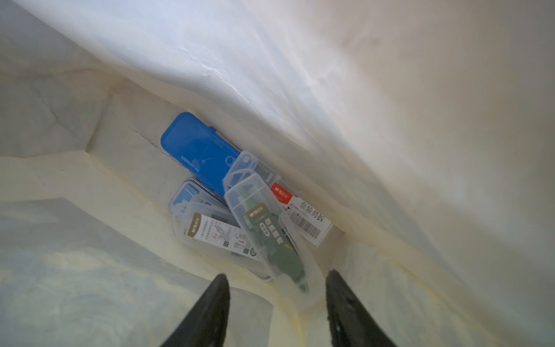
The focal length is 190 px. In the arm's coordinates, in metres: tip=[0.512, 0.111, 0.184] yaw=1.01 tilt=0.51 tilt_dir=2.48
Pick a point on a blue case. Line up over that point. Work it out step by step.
Blue case: at (191, 141)
Going straight down, the gripper lands at: (272, 235)
Offset right in the image ≈ -0.091 m
Offset up in the image ≈ 0.087 m
Image right, in the arm's axes = (cos(yaw), sin(yaw)) = (cos(1.01), sin(1.01)) = (0.532, 0.847)
Image up, in the arm's axes = (-sin(yaw), cos(yaw)) = (-0.847, 0.532)
Move = offset right × image right + offset up × image up = -0.091 × (0.532, 0.847) + 0.087 × (-0.847, 0.532) = (-0.122, -0.031) m
New position = tip + move = (0.512, 0.111) + (-0.122, -0.031) = (0.390, 0.080) m
Distance to move = √((-0.122)² + (-0.031)²) = 0.126 m
Lined up to begin with (within 0.02 m)? 0.126 ≥ 0.02, so no
